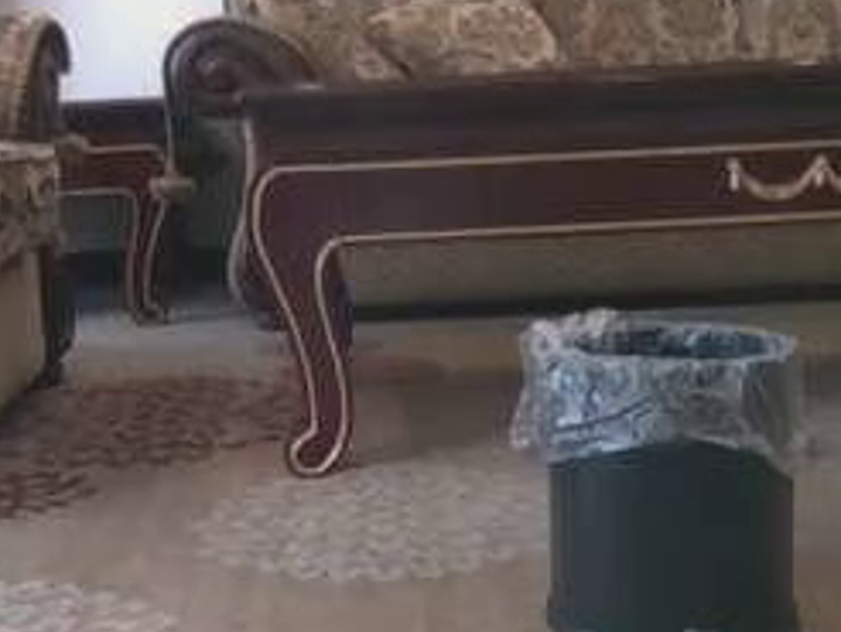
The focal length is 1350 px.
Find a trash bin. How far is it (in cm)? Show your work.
Position in the image: (661, 421)
Opposite edges: (551, 487), (790, 491)
Span in the image = √((790 - 551)² + (491 - 487)²) = 239 px
True span ≈ 19.8 cm
Depth = focal length · true span / span in the image = 1350 · 19.8 / 239 = 111.8 cm
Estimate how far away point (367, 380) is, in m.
2.365
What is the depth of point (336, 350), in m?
1.756
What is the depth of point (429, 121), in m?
1.691
